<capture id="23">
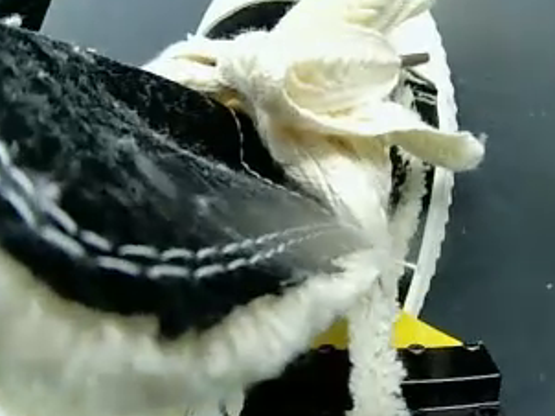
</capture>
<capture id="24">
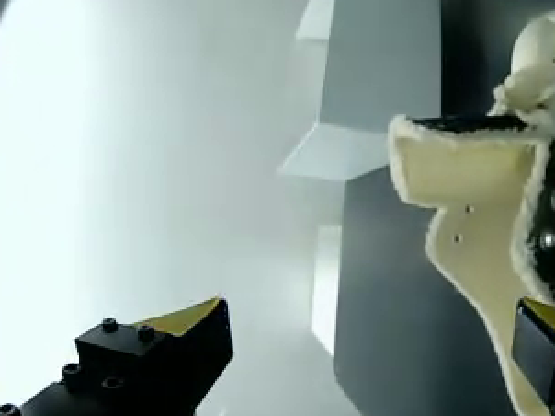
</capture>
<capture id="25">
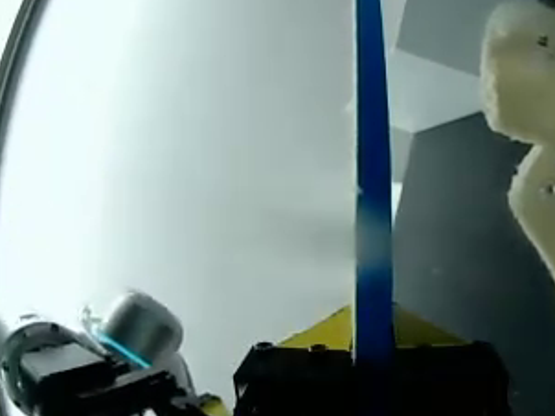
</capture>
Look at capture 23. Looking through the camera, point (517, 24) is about 13.2 centimeters away.
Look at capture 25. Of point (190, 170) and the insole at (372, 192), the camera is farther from point (190, 170).
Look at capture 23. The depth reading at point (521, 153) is 12.7 centimeters.
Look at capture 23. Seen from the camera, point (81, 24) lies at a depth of 21.7 centimeters.
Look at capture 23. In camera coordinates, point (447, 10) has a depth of 14.3 centimeters.
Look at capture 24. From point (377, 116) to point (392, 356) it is 31.1 centimeters.
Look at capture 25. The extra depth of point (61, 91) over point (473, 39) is 126.3 centimeters.
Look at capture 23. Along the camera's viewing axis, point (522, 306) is 12.2 centimeters out.
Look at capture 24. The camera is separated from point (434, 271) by 39.0 centimeters.
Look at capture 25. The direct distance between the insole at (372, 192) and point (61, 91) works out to 188.7 centimeters.
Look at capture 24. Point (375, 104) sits 39.5 centimeters from the camera.
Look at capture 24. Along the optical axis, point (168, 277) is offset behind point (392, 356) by 108.2 centimeters.
